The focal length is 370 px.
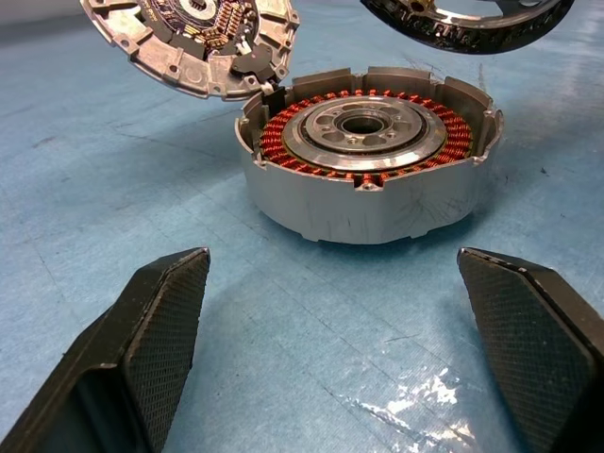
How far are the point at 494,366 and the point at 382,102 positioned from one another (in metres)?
0.109

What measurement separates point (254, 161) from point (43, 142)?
0.166m

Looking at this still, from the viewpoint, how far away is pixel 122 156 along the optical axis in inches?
7.71

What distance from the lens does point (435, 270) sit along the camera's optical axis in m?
0.121

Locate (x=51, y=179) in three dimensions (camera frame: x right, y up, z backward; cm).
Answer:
(-12.2, 2.6, -18.2)

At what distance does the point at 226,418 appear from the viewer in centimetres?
9.1

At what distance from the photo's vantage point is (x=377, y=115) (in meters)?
0.148

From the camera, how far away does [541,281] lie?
0.240 feet

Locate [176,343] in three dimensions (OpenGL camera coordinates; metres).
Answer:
(-0.027, -0.025, -0.082)

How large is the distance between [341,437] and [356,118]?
0.113m

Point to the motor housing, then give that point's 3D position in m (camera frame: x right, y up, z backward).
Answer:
(363, 157), at (0.022, 0.025, -0.124)

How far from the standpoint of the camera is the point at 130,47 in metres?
0.131

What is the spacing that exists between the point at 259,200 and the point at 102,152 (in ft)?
0.390

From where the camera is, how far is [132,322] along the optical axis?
0.216ft

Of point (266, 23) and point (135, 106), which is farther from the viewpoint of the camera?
point (135, 106)

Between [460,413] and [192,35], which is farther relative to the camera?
[192,35]

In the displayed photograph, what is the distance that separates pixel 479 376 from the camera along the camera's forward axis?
94mm

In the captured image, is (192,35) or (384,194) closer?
(384,194)
